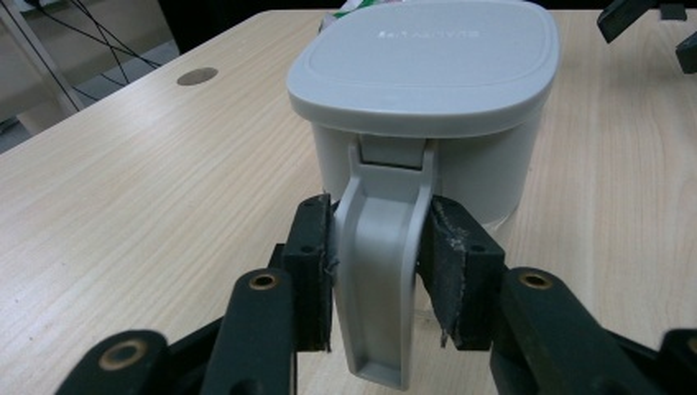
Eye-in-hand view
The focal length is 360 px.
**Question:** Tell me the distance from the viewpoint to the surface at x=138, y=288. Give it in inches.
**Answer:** 7.7 in

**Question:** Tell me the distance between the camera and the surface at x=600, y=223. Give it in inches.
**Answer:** 7.6 in

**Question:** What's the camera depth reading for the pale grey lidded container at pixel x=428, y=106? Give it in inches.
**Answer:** 3.3 in

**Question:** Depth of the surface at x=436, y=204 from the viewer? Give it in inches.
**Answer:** 3.5 in

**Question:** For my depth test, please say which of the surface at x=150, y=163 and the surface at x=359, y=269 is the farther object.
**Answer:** The surface at x=150, y=163

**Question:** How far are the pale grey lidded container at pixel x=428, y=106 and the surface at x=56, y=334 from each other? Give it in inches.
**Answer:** 8.4 in

